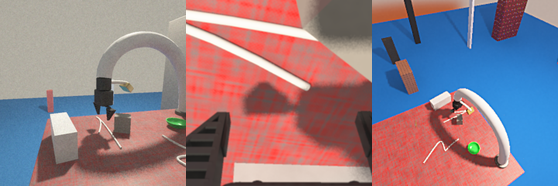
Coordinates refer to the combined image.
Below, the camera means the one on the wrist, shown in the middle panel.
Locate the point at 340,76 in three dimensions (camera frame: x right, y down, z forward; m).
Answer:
(0.046, -0.012, 0.206)

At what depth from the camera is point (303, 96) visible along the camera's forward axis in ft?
0.718

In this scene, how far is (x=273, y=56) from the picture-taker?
19.0 cm

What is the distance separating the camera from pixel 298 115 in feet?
0.768

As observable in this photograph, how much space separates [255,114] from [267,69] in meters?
0.053

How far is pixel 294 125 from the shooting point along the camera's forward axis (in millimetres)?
244

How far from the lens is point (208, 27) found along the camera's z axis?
0.171 meters

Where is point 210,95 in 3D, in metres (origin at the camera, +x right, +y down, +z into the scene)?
(-0.054, 0.002, 0.213)

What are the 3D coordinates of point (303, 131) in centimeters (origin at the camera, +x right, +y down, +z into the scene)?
(2.2, 3.5, 25.0)

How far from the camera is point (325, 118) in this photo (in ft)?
0.784

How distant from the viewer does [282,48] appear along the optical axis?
0.186 metres

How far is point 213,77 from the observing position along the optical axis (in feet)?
0.656

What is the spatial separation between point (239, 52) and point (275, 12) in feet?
0.115

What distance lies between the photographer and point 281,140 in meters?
0.258

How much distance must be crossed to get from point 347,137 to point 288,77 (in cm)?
9.8
